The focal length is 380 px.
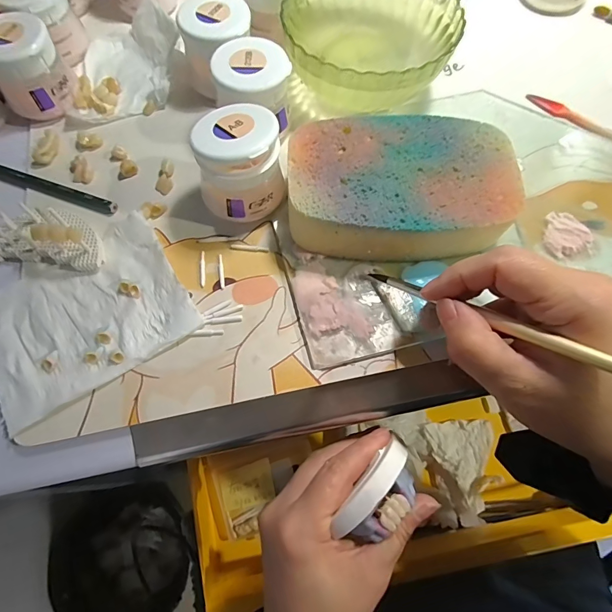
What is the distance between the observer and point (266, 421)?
0.689 feet

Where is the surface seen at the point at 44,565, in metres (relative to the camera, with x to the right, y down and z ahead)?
(-0.492, 0.489, 0.659)

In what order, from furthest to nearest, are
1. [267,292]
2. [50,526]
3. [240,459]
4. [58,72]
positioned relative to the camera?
1. [50,526]
2. [240,459]
3. [58,72]
4. [267,292]

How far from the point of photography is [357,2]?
1.015 ft

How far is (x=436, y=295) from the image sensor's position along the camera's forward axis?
0.627ft

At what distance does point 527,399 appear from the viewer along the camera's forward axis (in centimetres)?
16.8

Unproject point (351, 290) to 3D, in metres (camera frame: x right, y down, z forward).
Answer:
(0.027, -0.009, 0.232)

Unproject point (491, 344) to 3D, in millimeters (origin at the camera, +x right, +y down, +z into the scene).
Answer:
(81, 17, 171)

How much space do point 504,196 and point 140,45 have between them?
311 millimetres

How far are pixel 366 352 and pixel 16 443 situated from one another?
0.655ft

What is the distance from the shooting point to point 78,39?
0.307 meters

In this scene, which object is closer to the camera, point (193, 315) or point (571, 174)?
point (193, 315)

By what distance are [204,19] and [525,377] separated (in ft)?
0.968

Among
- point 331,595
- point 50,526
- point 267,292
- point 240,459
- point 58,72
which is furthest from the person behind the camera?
point 50,526

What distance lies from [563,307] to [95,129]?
318 mm

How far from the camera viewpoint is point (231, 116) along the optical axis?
0.219 meters

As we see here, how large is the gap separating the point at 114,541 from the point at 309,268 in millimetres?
834

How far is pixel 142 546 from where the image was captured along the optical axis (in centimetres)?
77.5

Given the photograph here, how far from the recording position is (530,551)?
0.317m

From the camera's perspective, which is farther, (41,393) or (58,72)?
(58,72)

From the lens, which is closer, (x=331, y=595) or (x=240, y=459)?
(x=331, y=595)

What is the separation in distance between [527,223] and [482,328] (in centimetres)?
12.7

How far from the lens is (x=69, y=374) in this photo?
8.06 inches
